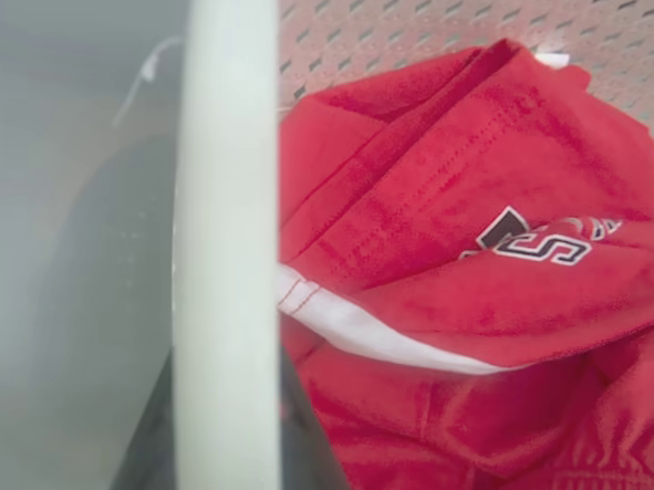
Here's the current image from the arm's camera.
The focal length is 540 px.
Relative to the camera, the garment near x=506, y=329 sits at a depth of 0.189 m.
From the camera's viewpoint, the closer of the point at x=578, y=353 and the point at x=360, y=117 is the point at x=578, y=353.
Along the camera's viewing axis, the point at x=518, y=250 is 0.197 m out.
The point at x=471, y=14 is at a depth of 0.212 m.
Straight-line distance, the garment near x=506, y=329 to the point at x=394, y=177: 0.065 m.
